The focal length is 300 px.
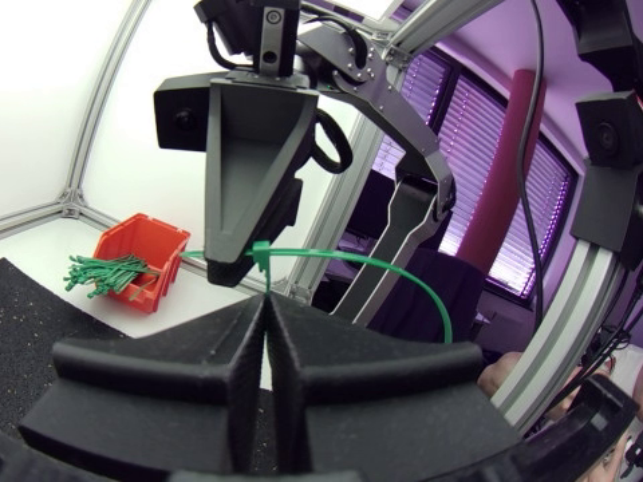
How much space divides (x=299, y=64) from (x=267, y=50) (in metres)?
0.118

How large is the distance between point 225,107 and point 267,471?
16.30 inches

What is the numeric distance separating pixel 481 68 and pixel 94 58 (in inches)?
107.16

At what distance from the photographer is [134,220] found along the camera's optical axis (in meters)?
0.586

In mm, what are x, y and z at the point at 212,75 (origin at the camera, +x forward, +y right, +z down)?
(156, -63, -101)

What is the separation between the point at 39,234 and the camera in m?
0.495

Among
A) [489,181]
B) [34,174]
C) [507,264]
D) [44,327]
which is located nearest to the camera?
[44,327]

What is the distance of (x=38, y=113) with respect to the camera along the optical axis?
1.354 feet

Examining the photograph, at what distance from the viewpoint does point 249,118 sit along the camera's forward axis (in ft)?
0.415

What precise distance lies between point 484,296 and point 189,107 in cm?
324.6

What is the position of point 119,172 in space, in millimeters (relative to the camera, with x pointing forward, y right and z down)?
(689, -551, -187)

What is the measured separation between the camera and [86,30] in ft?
1.405

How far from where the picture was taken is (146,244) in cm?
63.9

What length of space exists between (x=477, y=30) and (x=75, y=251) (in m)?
2.728

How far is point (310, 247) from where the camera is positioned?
78.7cm

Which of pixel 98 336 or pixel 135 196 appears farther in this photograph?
pixel 135 196

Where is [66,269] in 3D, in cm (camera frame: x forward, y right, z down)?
(46.3, -51.8, 7.2)

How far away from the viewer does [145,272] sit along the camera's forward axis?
0.562 metres

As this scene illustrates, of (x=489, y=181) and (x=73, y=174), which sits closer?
(x=73, y=174)

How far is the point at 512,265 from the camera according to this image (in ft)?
9.674

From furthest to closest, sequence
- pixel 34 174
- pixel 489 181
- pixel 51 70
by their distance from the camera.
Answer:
pixel 489 181 > pixel 34 174 > pixel 51 70

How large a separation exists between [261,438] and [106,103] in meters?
0.885

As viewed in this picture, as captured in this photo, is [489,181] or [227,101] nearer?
[227,101]
